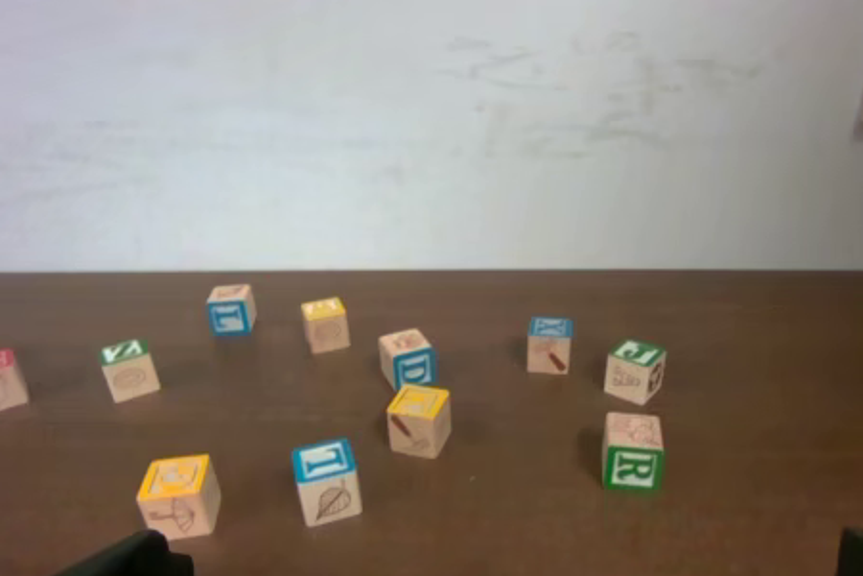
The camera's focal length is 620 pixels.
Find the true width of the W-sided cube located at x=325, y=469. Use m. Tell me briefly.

The W-sided cube located at x=325, y=469: about 0.029 metres.

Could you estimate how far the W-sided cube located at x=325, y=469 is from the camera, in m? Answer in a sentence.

The camera is 0.319 metres from the W-sided cube located at x=325, y=469.

